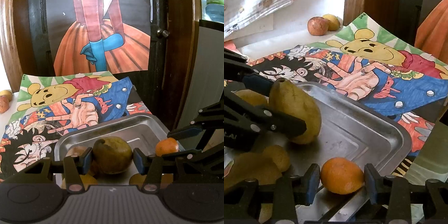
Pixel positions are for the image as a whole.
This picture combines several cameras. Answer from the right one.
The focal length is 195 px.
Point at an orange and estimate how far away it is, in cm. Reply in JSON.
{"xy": [341, 175], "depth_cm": 13.2}
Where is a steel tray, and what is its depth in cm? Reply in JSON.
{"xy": [381, 130], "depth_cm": 23.3}
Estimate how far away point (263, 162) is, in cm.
14.2
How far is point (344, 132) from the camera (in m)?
0.234
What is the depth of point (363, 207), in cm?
15.3
